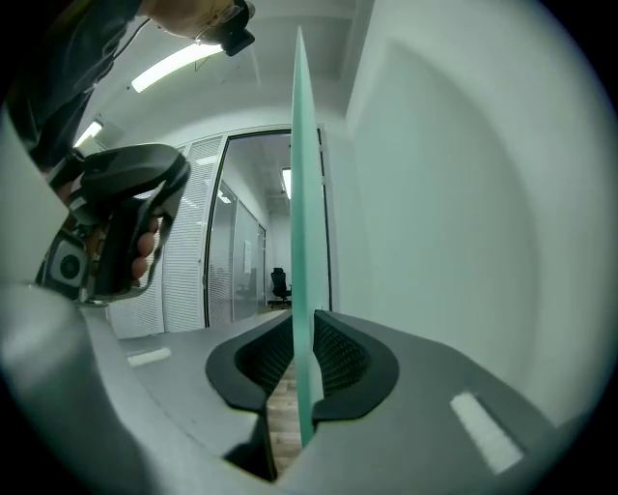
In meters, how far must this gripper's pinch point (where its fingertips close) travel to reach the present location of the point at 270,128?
1.360

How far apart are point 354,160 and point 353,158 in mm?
26

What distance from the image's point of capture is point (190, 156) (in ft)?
3.188

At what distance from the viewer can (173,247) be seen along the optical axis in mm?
845

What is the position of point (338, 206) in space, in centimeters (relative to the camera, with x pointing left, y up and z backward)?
(-17.0, 21.6, -83.6)

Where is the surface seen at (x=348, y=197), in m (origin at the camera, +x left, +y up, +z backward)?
(-0.231, 0.273, -0.843)

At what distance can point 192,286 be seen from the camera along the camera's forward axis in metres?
0.805

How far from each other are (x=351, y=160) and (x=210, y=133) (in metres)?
1.272

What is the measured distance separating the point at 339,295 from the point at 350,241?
30.3 centimetres

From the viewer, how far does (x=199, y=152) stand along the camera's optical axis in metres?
0.975

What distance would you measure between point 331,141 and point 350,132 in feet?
0.603

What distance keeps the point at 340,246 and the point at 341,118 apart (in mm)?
1047

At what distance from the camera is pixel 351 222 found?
2.677ft

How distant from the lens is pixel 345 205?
835 mm

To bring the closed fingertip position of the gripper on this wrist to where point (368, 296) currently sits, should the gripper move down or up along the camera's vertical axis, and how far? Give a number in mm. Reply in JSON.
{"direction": "down", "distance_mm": 239}

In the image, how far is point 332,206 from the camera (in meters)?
0.839

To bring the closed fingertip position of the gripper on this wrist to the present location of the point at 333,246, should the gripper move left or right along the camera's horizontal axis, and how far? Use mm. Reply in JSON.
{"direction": "right", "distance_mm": 140}

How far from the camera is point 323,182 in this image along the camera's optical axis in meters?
0.866

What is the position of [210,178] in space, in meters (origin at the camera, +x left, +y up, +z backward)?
(0.750, 0.487, -0.925)

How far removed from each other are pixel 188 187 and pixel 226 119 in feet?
2.495

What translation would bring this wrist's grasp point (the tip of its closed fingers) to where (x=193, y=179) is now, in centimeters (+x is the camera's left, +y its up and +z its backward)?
(91.7, 56.1, -82.4)

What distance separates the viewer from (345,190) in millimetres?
851
